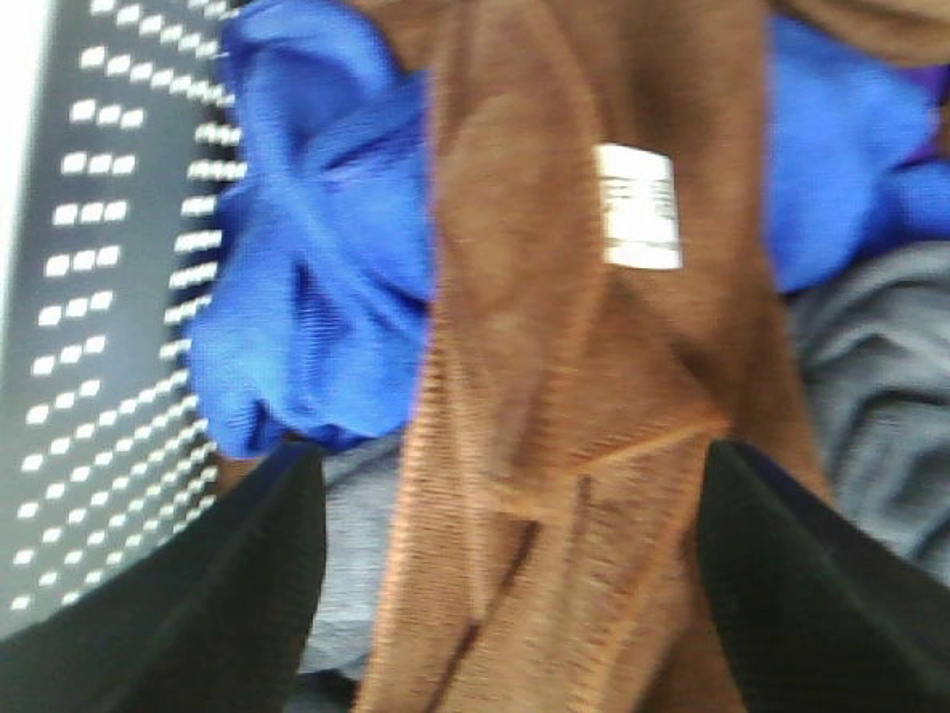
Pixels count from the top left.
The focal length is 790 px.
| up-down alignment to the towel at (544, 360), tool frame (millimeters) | 7 up |
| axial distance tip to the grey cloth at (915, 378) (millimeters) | 99 |
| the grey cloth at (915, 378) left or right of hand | right |
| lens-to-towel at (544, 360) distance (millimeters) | 151 |
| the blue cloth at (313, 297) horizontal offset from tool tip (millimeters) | 52 left |
